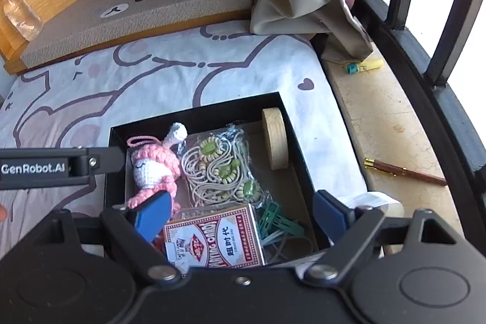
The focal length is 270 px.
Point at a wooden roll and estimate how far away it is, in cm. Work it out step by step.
Pixel: (276, 142)
Opposite edges: (271, 107), (280, 169)
Size in pixels = √((280 − 271)² + (169 − 107)²) = 63 px
True size ≈ 6.5 cm
Distance from the camera = focal length × true size ÷ size in pixels = 270 × 6.5 ÷ 63 = 27.9 cm
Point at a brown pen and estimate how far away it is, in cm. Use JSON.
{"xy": [404, 172], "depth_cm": 33.5}
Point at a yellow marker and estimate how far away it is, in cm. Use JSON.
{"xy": [364, 65], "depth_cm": 45.5}
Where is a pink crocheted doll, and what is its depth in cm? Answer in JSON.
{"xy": [152, 171], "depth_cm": 27.1}
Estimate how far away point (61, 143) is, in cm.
37.2
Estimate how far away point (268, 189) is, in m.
0.278
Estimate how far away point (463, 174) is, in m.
0.225
